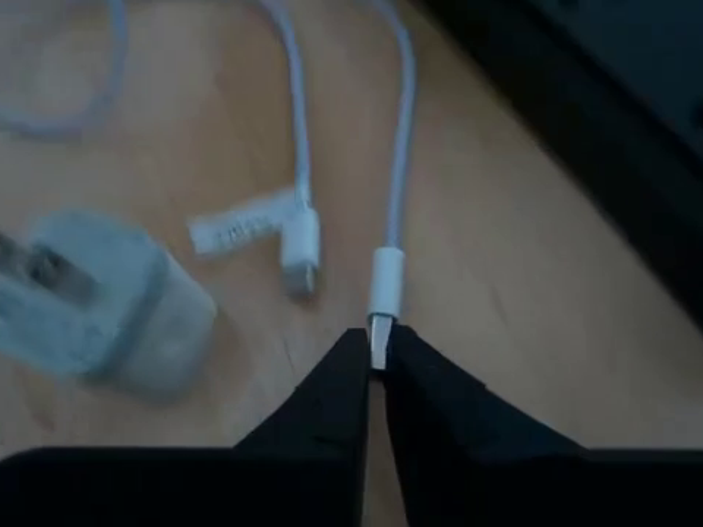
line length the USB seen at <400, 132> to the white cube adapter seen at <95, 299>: 0.099 meters
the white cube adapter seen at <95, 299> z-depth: 0.089 meters
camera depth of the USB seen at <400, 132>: 0.147 meters
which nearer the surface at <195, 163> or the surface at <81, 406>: the surface at <81, 406>
